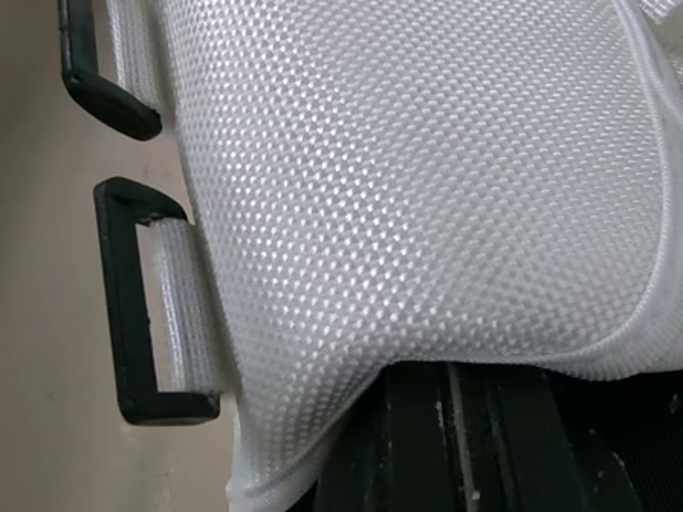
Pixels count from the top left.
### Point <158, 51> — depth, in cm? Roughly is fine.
9 cm

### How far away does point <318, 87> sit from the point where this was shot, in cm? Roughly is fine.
8 cm

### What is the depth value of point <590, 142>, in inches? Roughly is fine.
3 in

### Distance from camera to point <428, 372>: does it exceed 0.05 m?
yes

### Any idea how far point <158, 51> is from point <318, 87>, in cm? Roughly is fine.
3 cm

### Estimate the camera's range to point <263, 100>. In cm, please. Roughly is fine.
8 cm

